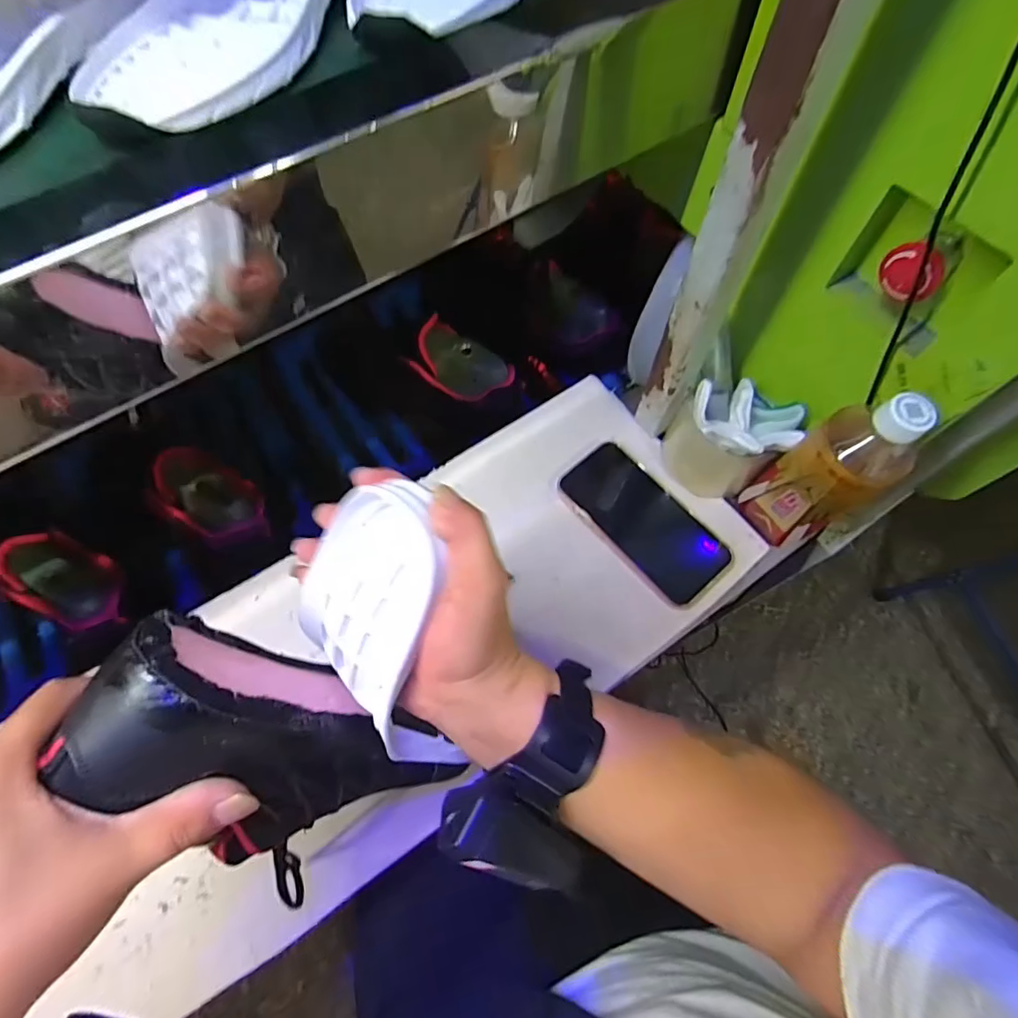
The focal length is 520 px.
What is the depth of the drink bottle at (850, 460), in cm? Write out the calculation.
Endpoints: (757, 530), (930, 400)
True size ≈ 17.6 cm
Size in the image = √((930 − 757)² + (530 − 400)²) = 216 px
Depth = focal length × true size ÷ size in the image = 520 × 17.6 ÷ 216 = 42.4 cm
